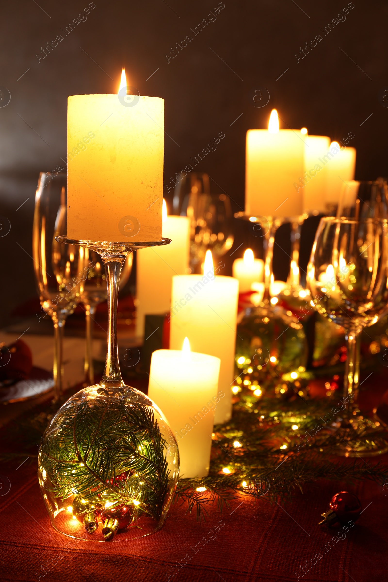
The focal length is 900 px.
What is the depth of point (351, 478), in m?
0.70
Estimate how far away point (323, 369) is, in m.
0.94
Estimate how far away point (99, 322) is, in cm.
107.9
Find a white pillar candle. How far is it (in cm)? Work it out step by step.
Pixel: (207, 323)
Endpoints: (207, 251), (228, 419)
Size in the image = √((228 − 207)² + (419 − 251)²) = 169 px
Actual size ≈ 15.3 cm
Depth = focal length × actual size ÷ size in the image = 900 × 15.3 ÷ 169 = 81.5 cm
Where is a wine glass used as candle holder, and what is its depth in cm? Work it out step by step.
Pixel: (107, 443)
Endpoints: (105, 539), (114, 243)
Size in the image = √((114 − 105)² + (539 − 243)²) = 296 px
Actual size ≈ 20.4 cm
Depth = focal length × actual size ÷ size in the image = 900 × 20.4 ÷ 296 = 62.0 cm
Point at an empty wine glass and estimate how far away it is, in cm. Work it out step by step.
Pixel: (55, 261)
Endpoints: (50, 172), (59, 397)
Size in the image = √((59 − 50)² + (397 − 172)²) = 225 px
Actual size ≈ 20.0 cm
Depth = focal length × actual size ÷ size in the image = 900 × 20.0 ÷ 225 = 80.0 cm
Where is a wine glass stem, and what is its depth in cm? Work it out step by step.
Pixel: (112, 323)
Endpoints: (111, 386), (114, 257)
Size in the image = √((114 − 111)² + (386 − 257)²) = 129 px
Actual size ≈ 9.1 cm
Depth = focal length × actual size ÷ size in the image = 900 × 9.1 ÷ 129 = 63.5 cm
